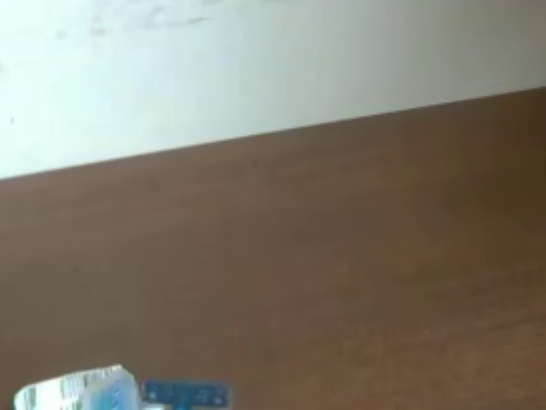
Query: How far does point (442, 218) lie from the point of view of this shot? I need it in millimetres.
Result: That's 474 mm.
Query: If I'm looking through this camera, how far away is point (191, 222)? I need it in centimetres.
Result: Close to 50.7 cm.
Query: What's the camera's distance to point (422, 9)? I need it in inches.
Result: Approximately 24.2 in.
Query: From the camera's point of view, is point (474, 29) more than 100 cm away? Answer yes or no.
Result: No
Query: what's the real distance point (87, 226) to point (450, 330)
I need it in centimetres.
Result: ~29.4 cm
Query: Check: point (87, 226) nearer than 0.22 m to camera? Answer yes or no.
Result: No
